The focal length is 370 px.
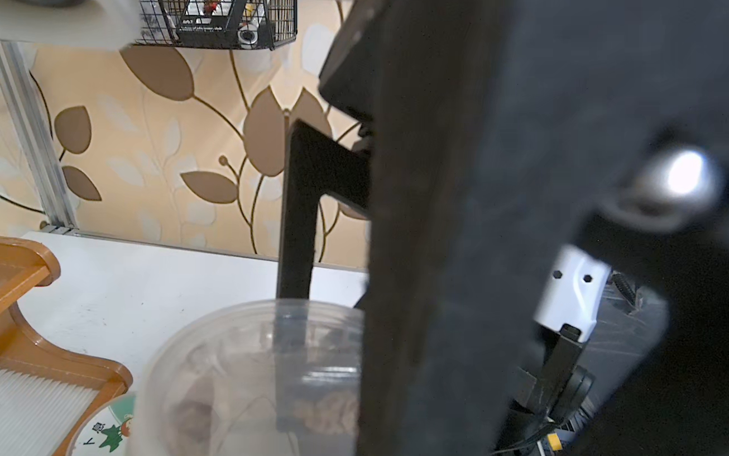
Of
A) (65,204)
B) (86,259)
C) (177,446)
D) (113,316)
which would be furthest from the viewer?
(65,204)

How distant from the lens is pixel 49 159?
2.051ft

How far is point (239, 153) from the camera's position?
621 millimetres

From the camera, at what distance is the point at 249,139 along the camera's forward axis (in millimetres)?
610

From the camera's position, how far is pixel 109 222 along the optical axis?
695 mm

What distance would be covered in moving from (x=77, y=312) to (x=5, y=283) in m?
0.210

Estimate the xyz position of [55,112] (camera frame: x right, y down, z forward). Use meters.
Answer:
(-0.557, -0.197, 0.601)

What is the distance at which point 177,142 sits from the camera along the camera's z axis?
61.7 centimetres

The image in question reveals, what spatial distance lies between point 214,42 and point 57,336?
1.289ft

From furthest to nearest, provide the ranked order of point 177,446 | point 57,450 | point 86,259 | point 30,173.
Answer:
1. point 30,173
2. point 86,259
3. point 57,450
4. point 177,446

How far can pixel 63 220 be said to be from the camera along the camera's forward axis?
0.672 m

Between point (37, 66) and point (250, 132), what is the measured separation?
387 millimetres

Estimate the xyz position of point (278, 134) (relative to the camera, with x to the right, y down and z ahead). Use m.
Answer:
(-0.144, -0.142, 0.604)

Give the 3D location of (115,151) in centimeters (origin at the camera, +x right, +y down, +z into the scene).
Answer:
(-46.0, -13.2, 63.0)

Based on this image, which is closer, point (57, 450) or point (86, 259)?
point (57, 450)

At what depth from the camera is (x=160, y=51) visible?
1.826ft

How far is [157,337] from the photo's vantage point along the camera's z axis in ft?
1.425

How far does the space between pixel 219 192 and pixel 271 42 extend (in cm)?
31.5

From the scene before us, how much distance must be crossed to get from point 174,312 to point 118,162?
0.339 m

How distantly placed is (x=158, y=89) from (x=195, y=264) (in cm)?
27.7

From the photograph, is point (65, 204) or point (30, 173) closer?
point (30, 173)

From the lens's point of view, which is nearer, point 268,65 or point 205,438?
point 205,438

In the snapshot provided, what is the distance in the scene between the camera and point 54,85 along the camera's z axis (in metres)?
0.582
